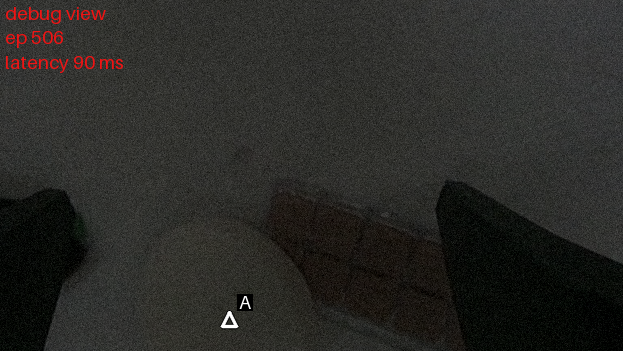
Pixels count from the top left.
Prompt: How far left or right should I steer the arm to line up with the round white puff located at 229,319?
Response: left 0.015 m

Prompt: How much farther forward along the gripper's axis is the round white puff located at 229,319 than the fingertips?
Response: 0.030 m

